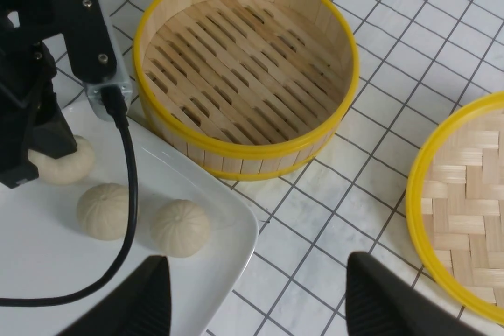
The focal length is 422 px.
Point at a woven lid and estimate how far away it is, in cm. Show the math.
Location: (469, 195)
Opposite edges: (467, 105), (467, 307)
Size in pixels = 307 - 105 = 202 px
True size ≈ 18.4 cm
Depth = focal length × true size / size in pixels = 422 × 18.4 / 202 = 38.4 cm
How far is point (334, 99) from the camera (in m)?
0.438
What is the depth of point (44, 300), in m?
0.363
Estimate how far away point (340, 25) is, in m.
0.439
